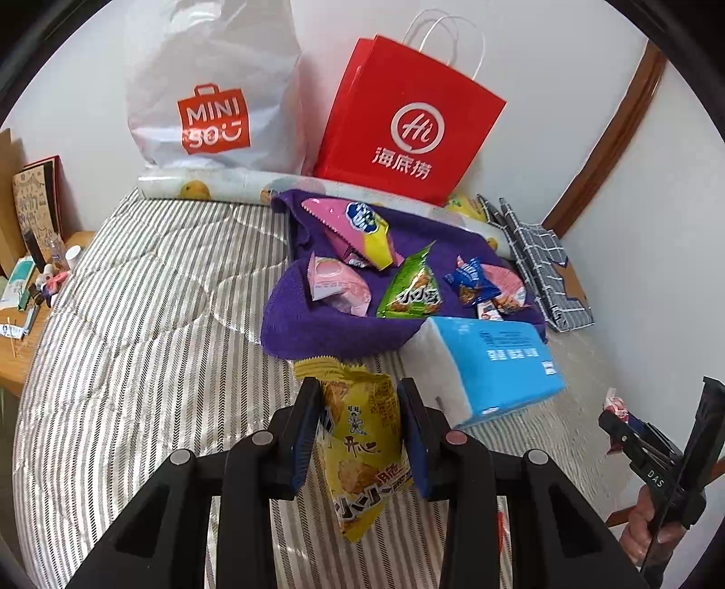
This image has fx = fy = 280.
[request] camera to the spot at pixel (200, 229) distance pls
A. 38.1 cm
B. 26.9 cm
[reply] B.
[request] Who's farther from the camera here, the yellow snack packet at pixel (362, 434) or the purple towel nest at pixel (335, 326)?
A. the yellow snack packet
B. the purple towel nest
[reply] B.
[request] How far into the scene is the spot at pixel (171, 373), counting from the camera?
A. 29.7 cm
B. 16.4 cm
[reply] B.
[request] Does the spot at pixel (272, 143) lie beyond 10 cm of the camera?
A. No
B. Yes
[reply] B.
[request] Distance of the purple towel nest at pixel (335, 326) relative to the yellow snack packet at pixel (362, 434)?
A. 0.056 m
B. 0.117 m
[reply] B.
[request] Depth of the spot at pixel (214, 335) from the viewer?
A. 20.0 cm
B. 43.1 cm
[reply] A.
